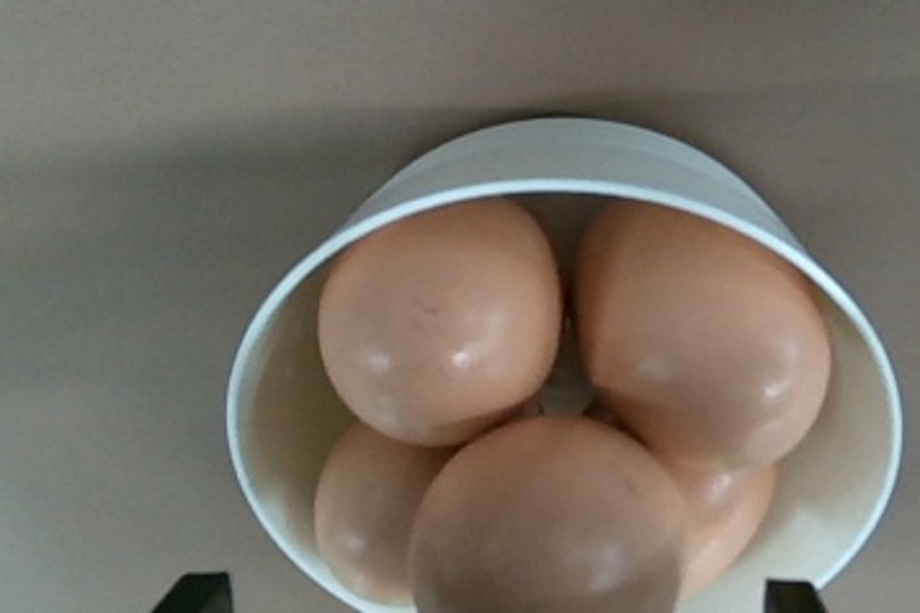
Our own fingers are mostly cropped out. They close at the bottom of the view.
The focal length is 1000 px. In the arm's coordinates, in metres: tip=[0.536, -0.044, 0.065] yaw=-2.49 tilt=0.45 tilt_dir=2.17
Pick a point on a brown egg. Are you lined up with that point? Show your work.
Brown egg: pixel (439, 325)
Where the gripper would land: (507, 608)
Gap right in the image ≈ -0.009 m
Gap up in the image ≈ 0.044 m
Image right, in the arm's axes = (cos(yaw), sin(yaw)) = (cos(-2.49), sin(-2.49)) = (-0.795, -0.606)
Image up, in the arm's axes = (-sin(yaw), cos(yaw)) = (0.606, -0.795)
Move = gap right × image right + gap up × image up = -0.009 × (-0.795, -0.606) + 0.044 × (0.606, -0.795) = (0.034, -0.030) m
Goal = tip + move = (0.536, -0.044) + (0.034, -0.030) = (0.570, -0.074) m
Length of the move = √(0.034² + (-0.030)²) = 0.045 m
Lined up (within 0.02 m)? 0.045 ≥ 0.02, so no
